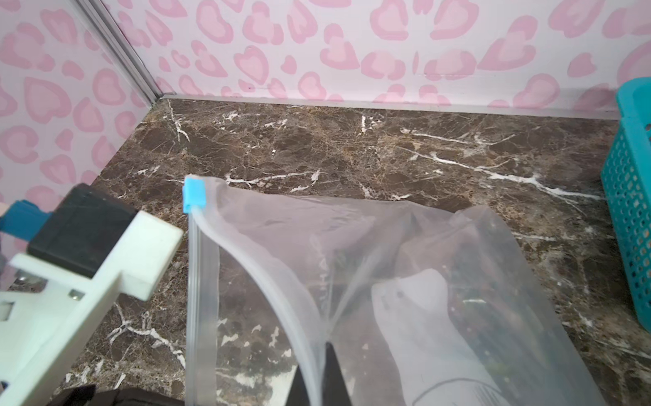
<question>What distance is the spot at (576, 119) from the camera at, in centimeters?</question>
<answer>roughly 42.8 centimeters</answer>
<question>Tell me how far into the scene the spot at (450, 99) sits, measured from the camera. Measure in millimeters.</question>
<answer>roughly 499 millimeters</answer>
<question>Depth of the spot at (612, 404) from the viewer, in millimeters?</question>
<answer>roughly 258 millimeters</answer>
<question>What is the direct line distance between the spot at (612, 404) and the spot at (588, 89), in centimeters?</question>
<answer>roughly 39.6 centimeters</answer>
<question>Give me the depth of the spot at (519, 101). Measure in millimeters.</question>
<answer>roughly 471 millimeters</answer>
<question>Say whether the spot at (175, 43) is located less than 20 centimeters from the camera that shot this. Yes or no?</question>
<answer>no</answer>
